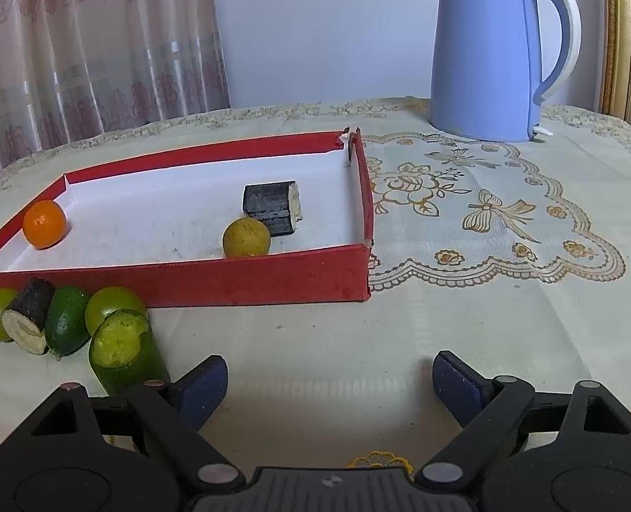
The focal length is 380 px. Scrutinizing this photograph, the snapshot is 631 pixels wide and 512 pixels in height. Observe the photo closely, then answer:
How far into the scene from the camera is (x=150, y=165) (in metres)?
0.350

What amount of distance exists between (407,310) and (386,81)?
102.3 centimetres

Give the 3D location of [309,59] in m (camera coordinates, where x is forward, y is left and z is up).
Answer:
(1.103, 0.023, 0.624)

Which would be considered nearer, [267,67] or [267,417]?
[267,417]

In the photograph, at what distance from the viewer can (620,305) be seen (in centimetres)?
17.1

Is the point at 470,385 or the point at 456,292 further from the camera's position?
the point at 456,292

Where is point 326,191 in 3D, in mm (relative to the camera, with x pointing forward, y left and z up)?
(307, -9, 52)

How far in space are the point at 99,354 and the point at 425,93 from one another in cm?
108.7

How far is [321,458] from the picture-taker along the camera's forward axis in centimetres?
12.8

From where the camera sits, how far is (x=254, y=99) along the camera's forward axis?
1275 mm

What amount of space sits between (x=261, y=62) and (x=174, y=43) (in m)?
0.312

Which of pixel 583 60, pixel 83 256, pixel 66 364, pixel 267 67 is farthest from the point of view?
pixel 267 67

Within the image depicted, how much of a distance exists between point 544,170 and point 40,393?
44.9 centimetres

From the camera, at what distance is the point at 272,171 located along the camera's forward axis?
34.3 cm

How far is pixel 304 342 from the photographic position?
0.591 ft

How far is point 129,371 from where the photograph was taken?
13.6 centimetres

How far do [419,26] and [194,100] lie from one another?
80.3 centimetres

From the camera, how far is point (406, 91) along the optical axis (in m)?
1.029

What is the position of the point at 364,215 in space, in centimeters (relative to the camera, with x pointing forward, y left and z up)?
(22.2, -2.8, 2.4)

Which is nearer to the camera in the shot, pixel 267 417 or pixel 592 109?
pixel 267 417

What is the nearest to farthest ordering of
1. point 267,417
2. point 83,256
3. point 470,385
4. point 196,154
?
point 470,385 → point 267,417 → point 83,256 → point 196,154

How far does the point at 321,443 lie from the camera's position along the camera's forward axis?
133 millimetres

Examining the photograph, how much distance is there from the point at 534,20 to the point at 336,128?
297mm
